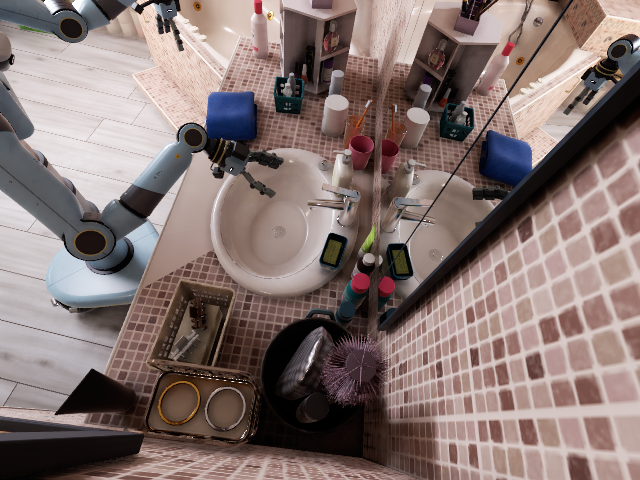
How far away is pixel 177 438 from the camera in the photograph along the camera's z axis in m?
0.447

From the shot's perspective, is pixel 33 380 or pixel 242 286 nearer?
pixel 242 286

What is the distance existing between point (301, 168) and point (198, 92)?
130.1 centimetres

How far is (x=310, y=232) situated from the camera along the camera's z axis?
1.116 m

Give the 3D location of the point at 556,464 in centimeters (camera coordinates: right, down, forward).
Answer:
(16.1, 15.2, 22.8)

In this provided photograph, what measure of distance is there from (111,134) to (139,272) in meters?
1.205

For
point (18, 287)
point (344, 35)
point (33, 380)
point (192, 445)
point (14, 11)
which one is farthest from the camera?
point (18, 287)

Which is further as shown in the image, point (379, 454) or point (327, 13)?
point (327, 13)

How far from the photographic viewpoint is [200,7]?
7.999 feet

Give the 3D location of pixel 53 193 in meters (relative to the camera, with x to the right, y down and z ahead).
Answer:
(-0.532, -0.093, 0.670)

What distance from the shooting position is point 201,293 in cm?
83.6

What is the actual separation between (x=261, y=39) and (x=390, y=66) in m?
0.542

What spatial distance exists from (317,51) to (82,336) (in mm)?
1604

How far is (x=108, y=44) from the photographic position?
258.3cm

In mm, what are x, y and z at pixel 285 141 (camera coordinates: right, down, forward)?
(-121, -346, 1178)

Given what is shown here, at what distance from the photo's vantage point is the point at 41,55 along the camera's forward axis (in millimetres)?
2447

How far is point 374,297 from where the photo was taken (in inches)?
33.76

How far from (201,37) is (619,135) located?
1992 millimetres

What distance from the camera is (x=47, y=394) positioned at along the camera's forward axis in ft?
4.700

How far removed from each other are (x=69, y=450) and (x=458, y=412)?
34.9 cm

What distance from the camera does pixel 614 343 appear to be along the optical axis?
19.9 cm

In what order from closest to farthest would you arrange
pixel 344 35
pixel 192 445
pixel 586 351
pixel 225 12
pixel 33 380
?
pixel 586 351, pixel 192 445, pixel 344 35, pixel 33 380, pixel 225 12

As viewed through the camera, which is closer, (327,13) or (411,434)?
(411,434)
